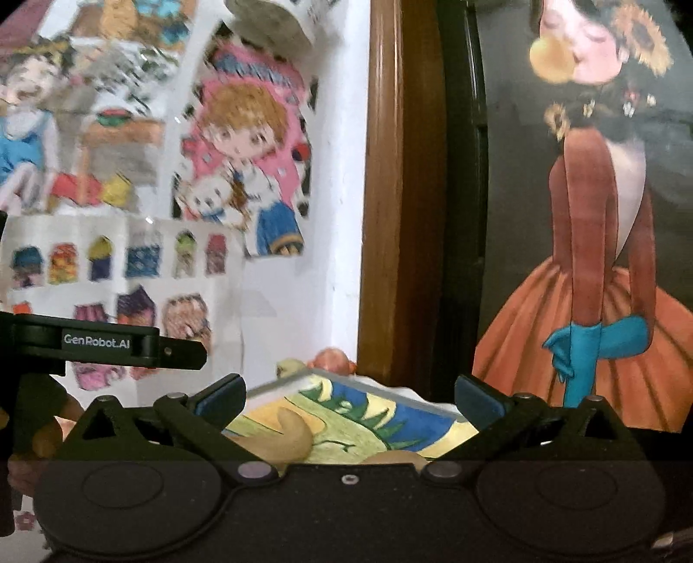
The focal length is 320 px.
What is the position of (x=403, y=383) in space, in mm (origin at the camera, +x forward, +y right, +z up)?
(642, 108, -171)

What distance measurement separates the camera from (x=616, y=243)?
0.477 metres

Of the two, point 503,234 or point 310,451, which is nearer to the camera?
point 310,451

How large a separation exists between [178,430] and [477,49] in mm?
887

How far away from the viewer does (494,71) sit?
562mm

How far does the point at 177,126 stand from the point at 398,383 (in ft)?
1.947

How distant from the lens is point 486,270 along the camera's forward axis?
0.660m

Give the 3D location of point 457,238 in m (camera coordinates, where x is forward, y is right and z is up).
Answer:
(0.691, 0.241, 0.136)

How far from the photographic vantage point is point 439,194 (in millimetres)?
656

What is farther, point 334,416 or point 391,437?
point 334,416

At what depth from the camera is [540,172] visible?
554 mm

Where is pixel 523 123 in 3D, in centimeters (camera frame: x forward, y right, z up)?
(55.3, 37.7, 38.1)

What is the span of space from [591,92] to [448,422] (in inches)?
28.67

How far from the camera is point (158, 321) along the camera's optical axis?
37.7cm

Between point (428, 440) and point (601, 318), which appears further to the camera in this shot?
point (601, 318)

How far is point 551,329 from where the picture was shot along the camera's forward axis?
0.585 m

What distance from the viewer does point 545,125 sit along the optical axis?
526 millimetres

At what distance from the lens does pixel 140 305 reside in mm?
354

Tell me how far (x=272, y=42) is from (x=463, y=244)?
0.569 m

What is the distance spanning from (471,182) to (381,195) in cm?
24.3

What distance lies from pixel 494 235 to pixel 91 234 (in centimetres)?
71.2
